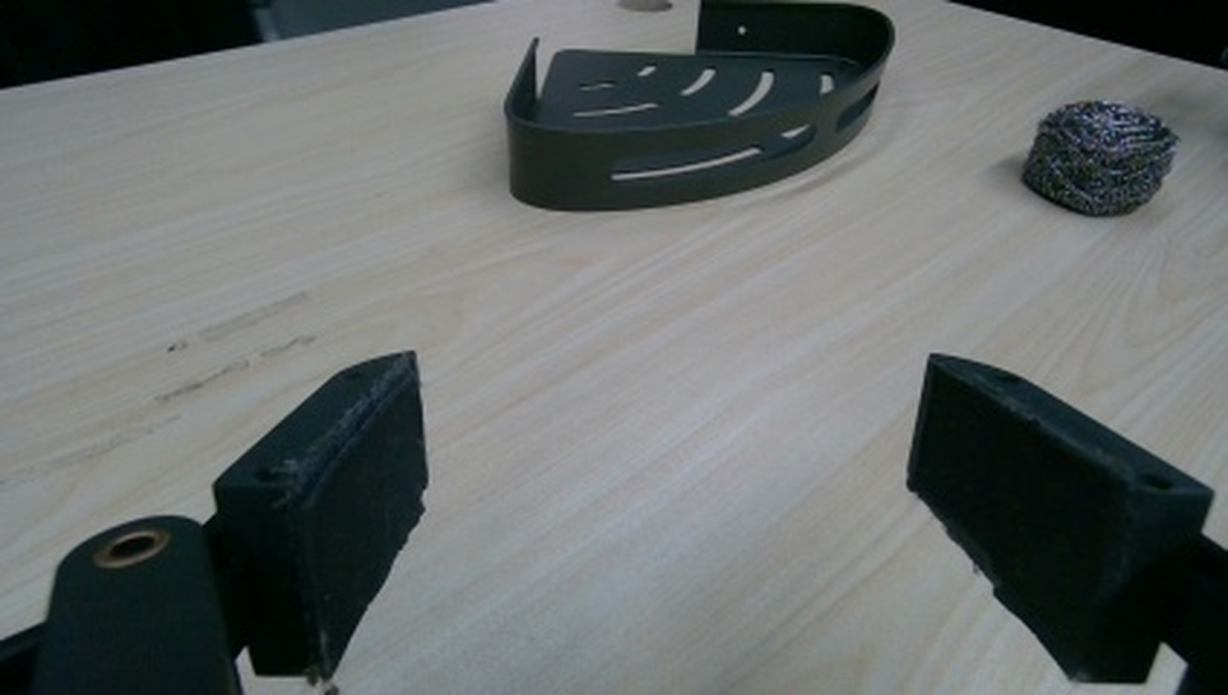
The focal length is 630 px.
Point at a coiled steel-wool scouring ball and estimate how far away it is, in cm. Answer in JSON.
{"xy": [1099, 166], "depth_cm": 29.7}
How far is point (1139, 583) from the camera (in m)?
0.065
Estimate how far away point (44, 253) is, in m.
0.268
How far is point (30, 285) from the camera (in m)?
0.253
